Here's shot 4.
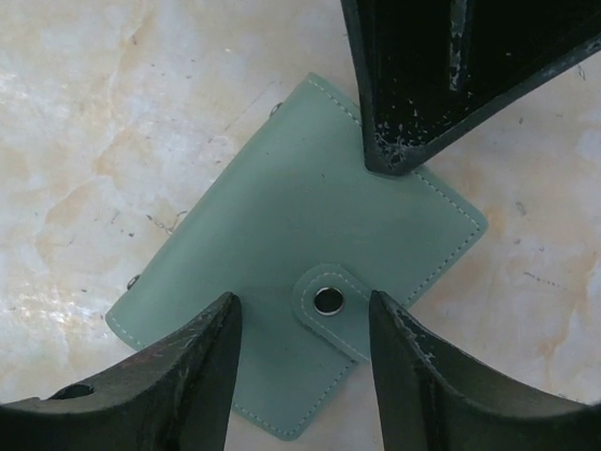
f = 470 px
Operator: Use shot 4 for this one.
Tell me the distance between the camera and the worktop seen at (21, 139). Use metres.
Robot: Its depth is about 0.156m.
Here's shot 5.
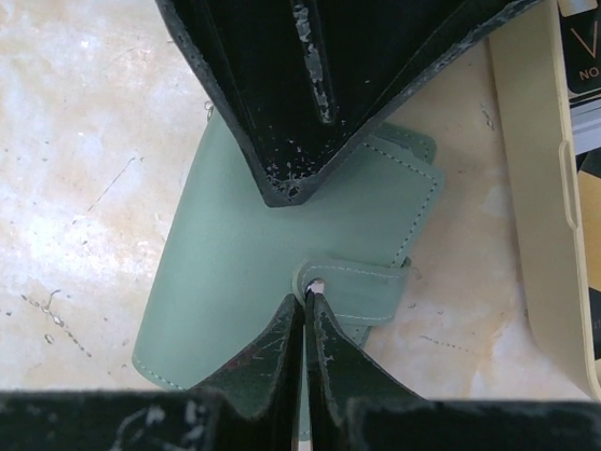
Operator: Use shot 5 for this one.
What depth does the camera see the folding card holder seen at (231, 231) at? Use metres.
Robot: It's roughly 0.150m from the lens.
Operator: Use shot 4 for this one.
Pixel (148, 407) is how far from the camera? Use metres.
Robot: About 0.066m from the camera.
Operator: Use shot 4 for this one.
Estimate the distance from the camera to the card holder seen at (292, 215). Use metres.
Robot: Depth: 0.145m.
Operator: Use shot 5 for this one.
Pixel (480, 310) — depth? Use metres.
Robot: That's 0.179m.
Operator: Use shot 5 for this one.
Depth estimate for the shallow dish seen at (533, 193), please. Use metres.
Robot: I'd estimate 0.145m.
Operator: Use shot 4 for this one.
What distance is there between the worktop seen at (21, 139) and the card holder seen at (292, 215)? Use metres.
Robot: Looks like 0.093m.
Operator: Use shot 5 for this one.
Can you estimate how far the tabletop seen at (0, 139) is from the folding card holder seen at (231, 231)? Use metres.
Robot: My estimate is 0.083m.
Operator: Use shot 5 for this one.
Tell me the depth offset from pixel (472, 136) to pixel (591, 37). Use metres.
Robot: -0.035m.
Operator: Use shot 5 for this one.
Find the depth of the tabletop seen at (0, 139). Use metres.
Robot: Estimated at 0.157m.
